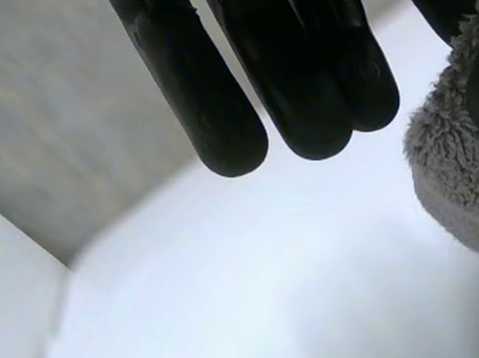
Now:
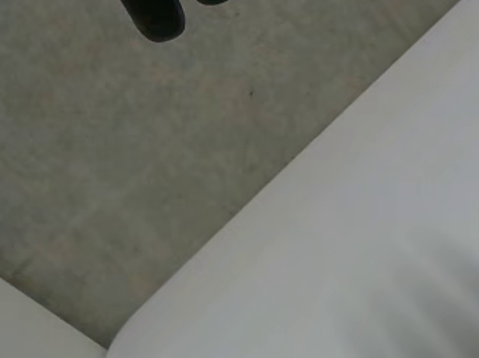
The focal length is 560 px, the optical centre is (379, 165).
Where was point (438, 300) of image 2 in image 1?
[429, 251]
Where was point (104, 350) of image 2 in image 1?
[66, 269]
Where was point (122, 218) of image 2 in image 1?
[97, 136]
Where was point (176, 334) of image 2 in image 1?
[147, 259]
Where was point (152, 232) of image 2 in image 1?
[126, 155]
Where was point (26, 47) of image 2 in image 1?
out of view
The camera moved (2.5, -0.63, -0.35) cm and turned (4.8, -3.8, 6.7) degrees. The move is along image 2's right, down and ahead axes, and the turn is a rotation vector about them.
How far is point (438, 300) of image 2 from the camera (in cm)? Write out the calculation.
In image 1: (429, 251)
Lens distortion: small
Without the rotation = (429, 251) rotated by (-4.8, 3.8, -6.7) degrees = (481, 292)
Shift in x = 481 - 438 = 43 px
Pixels from centre = 481 - 379 = 102 px
Depth = (focal length * move right - pixels from centre * move ahead) / shift = (560 * 2.5 - 102 * (-0.35)) / 43 = (1400 - (-35.7)) / 43 = 1435.7 / 43 = 33.4 cm
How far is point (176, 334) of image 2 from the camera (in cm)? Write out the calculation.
In image 1: (147, 259)
Lens distortion: small
Without the rotation = (147, 259) rotated by (-4.8, 3.8, -6.7) degrees = (200, 329)
Shift in x = 200 - 176 = 24 px
Pixels from centre = 200 - 379 = -179 px
Depth = (focal length * move right - pixels from centre * move ahead) / shift = (560 * 2.5 - (-179) * (-0.35)) / 24 = (1400 - 62.65) / 24 = 1337.35 / 24 = 55.7 cm
